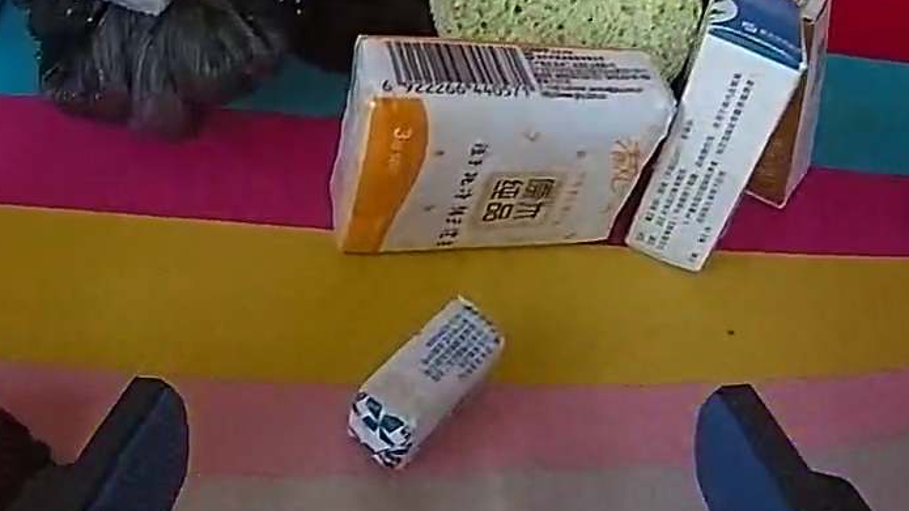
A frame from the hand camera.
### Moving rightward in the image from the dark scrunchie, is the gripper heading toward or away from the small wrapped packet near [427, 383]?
toward

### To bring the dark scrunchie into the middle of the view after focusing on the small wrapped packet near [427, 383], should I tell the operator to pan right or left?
left

